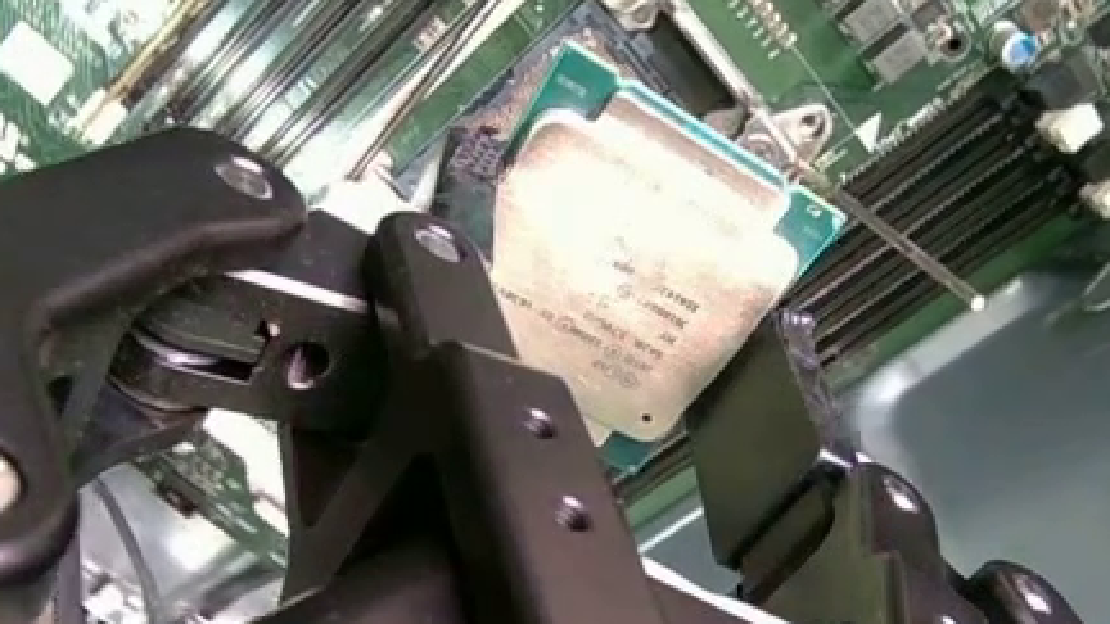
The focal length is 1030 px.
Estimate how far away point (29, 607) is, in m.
0.065
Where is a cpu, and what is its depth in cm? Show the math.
Position in the image: (641, 270)
Opposite edges: (501, 176), (745, 338)
Apparent size = √((745 - 501)² + (338 - 176)²) = 293 px
Real size ≈ 4.4 cm
Depth = focal length · real size / apparent size = 1030 · 4.4 / 293 = 15.5 cm
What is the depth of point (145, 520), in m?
0.309
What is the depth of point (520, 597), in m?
0.073
